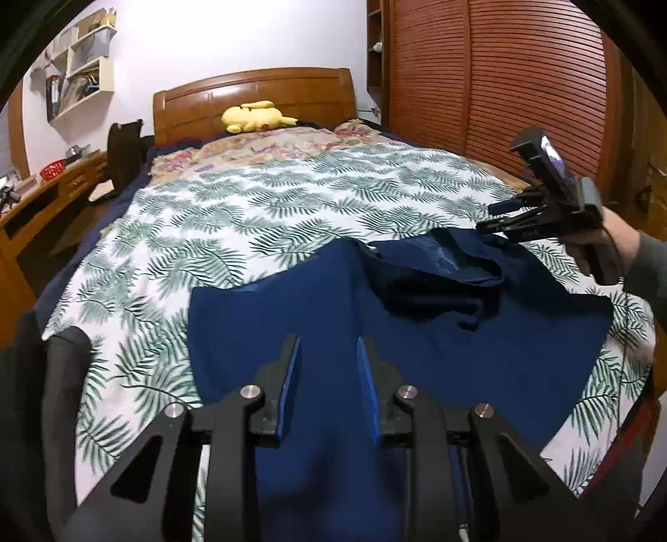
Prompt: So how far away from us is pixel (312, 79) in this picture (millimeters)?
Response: 1440 millimeters

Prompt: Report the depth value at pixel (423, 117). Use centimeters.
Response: 115.3 centimeters

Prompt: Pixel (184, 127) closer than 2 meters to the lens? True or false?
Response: True

